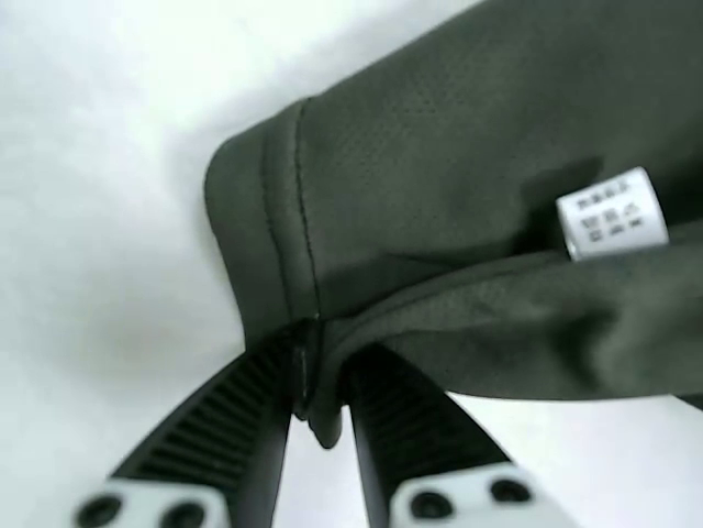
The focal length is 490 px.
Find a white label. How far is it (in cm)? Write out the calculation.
Pixel: (612, 215)
Opposite edges: (602, 182), (620, 252)
Size in the image = sqrt((620 - 602)**2 + (252 - 182)**2) = 72 px
Physical size ~ 1.6 cm
Depth = focal length * physical size / size in the image = 490 * 1.6 / 72 = 10.9 cm
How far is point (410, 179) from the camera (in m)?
0.105
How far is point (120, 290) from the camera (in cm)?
12.2
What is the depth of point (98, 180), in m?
0.111
